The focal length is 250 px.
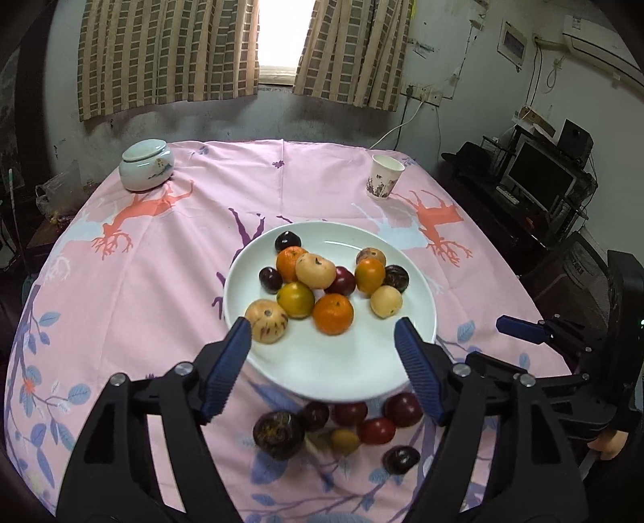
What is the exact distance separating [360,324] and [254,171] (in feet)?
1.326

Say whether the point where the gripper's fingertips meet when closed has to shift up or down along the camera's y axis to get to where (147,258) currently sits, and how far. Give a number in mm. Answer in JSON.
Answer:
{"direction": "up", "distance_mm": 31}

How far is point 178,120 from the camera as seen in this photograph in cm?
87.4

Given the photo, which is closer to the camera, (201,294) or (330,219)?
(201,294)

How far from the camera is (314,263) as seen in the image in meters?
0.267

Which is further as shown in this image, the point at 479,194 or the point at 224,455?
the point at 479,194

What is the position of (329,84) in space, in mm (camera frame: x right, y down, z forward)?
(28, -694, 831)

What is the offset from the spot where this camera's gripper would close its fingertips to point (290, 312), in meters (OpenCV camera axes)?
(-0.034, 0.027, 0.129)

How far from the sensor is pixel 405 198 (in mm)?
527

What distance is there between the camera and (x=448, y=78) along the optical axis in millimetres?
930

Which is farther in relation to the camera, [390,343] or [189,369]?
[390,343]

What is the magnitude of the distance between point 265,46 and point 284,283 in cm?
108.5

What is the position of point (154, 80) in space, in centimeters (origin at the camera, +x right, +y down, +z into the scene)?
(-71.1, -74.1, 66.4)

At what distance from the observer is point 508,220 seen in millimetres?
854

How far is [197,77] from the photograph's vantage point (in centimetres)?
64.7

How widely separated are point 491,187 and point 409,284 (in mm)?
1035

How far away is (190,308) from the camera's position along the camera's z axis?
0.262 meters

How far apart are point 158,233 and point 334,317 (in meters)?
0.308

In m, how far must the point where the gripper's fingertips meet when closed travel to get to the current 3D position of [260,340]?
0.131

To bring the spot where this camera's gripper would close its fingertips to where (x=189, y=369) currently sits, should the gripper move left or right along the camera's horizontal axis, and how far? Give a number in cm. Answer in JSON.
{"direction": "left", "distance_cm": 4.6}

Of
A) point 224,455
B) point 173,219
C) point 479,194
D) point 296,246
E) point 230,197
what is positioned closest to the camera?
point 224,455

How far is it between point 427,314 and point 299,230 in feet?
0.689

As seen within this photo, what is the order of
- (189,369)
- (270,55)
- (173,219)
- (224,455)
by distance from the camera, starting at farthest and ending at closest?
(270,55)
(173,219)
(224,455)
(189,369)

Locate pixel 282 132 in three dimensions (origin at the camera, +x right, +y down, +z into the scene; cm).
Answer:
(-18.5, -57.6, 105.6)

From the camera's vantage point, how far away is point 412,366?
0.301ft

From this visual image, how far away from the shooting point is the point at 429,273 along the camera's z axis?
37.1 centimetres

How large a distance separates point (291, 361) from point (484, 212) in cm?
111.2
